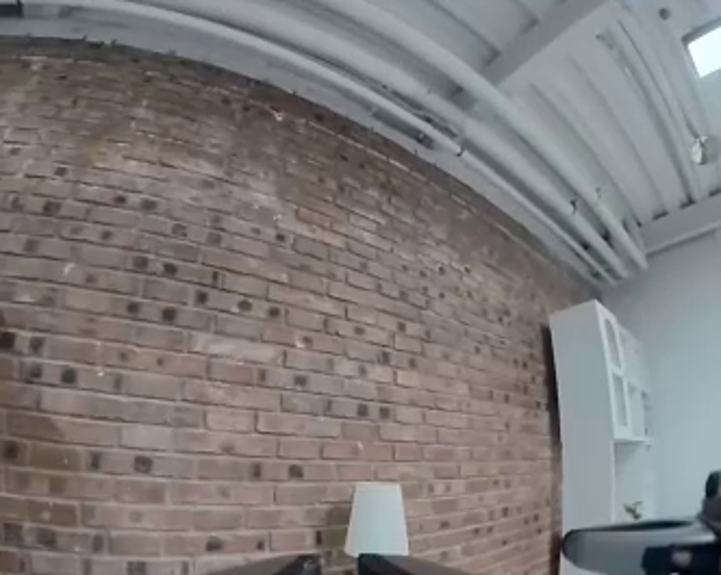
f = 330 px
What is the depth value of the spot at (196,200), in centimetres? 88 centimetres
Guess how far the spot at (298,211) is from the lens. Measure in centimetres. 106 centimetres
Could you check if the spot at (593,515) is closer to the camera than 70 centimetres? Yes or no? No
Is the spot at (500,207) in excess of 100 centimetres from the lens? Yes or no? Yes
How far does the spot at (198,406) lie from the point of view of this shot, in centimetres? 65 centimetres
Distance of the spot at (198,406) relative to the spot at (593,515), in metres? 1.70 metres
